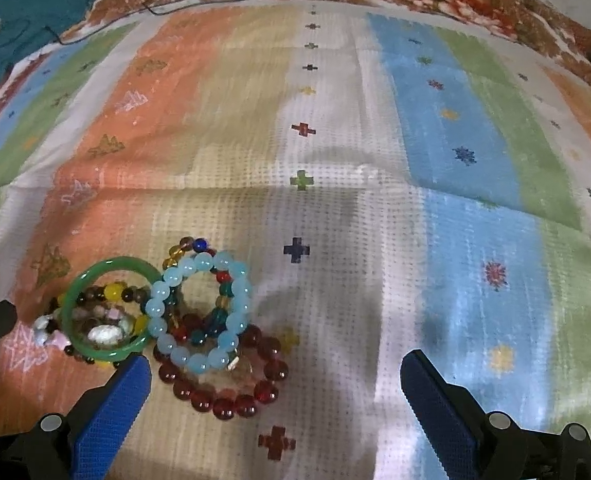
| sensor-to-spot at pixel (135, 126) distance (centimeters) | 26.8 |
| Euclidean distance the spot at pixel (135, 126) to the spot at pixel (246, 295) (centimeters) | 21.4 |
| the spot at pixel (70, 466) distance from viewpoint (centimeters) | 4.6 |
